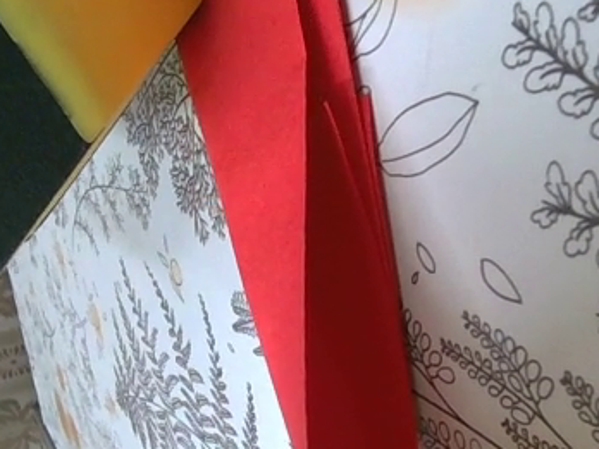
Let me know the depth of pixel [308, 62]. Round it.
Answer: 10 cm
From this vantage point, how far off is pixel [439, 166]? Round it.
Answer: 8 cm
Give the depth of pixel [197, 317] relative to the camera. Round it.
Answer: 17 cm
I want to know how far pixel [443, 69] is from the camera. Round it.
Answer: 8 cm
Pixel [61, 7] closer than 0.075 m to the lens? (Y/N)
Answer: N
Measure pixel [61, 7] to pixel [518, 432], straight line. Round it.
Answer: 9 cm
